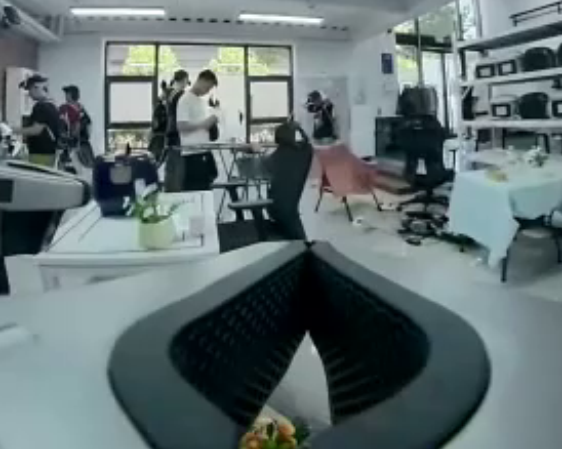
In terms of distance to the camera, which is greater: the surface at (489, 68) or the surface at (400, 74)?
the surface at (400, 74)
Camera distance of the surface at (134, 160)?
1.22 m
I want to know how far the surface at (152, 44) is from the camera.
4.02 m
